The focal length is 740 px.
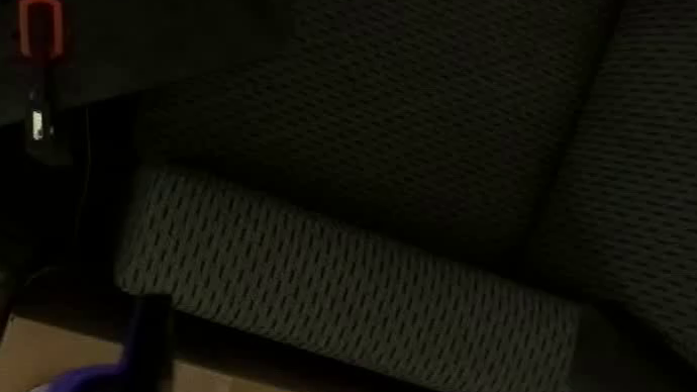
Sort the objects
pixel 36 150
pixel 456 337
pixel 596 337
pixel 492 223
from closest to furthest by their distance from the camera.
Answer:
pixel 596 337
pixel 36 150
pixel 456 337
pixel 492 223

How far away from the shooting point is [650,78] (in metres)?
0.890

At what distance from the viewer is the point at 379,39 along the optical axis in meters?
0.840

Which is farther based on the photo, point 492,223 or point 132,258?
point 492,223

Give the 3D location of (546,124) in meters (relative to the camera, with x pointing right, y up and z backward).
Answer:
(0.227, 0.081, -0.912)

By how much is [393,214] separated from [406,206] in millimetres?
18

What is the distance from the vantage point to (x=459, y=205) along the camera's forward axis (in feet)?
2.875

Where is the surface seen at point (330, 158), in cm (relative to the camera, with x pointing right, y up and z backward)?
(-2.1, 4.1, -82.2)

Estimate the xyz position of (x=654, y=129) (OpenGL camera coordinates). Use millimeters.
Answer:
(327, 70, -869)

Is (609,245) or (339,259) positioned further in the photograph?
(609,245)

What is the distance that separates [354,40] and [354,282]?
281 millimetres

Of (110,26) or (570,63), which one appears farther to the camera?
(570,63)

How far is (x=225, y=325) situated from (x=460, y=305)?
0.226m

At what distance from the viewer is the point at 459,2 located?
2.855 ft

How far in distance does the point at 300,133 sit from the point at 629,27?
1.355ft

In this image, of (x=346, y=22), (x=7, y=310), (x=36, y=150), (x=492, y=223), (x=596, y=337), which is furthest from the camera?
(x=492, y=223)

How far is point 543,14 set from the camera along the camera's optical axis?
90.5cm

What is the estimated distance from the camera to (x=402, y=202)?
853 millimetres

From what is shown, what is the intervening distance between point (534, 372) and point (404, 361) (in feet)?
0.449

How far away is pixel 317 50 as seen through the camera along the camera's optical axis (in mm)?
815

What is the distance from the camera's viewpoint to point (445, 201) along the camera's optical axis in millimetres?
870

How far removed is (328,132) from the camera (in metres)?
0.821

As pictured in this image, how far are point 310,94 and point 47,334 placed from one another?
379 mm
